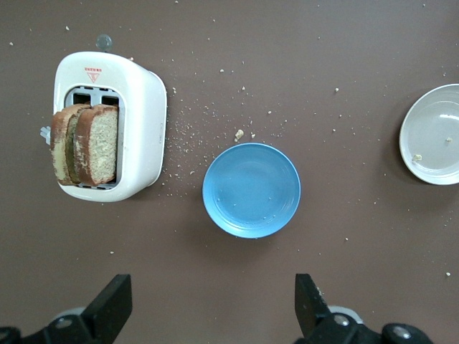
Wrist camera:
width of the plate seen at (251,188) in scene ... 0.20 meters.
the plate seen at (251,188) / the slice seen at (64,120) distance ... 0.36 meters.
